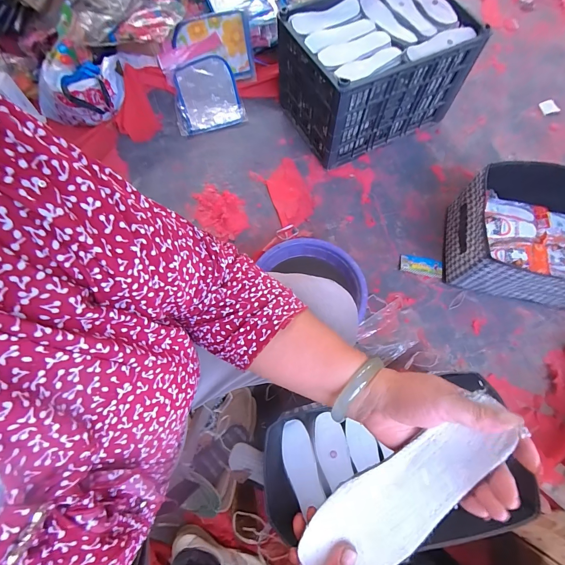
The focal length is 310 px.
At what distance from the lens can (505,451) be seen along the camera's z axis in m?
0.231

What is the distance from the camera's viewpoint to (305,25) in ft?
3.003

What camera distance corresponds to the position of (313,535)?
264 mm

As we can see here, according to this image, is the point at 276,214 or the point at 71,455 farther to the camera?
the point at 276,214

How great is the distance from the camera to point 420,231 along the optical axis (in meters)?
0.944

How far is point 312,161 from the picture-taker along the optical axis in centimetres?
105.4

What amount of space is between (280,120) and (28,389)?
1.152 m

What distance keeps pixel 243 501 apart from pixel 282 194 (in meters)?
0.863

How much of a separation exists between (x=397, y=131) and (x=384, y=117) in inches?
4.97

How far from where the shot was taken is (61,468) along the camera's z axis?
18.1cm

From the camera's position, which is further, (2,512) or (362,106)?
(362,106)

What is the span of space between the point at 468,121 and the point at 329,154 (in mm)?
589

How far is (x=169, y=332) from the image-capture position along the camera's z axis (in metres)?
0.263

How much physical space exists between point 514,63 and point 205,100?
4.024 ft

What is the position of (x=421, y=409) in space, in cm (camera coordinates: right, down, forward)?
(11.7, 10.8, 24.9)

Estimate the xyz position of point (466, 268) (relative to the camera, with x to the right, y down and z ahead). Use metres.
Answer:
(0.476, -0.033, 0.785)

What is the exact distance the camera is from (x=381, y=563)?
0.798 ft

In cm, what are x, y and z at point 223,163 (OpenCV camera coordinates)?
(-20.0, -39.9, 106.7)

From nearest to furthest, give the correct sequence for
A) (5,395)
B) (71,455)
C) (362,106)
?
(5,395)
(71,455)
(362,106)

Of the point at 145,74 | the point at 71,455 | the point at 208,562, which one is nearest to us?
the point at 71,455

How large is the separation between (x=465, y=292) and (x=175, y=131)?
3.751ft

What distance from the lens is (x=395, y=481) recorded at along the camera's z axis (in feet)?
0.842

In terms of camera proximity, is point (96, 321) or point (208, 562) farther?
point (208, 562)
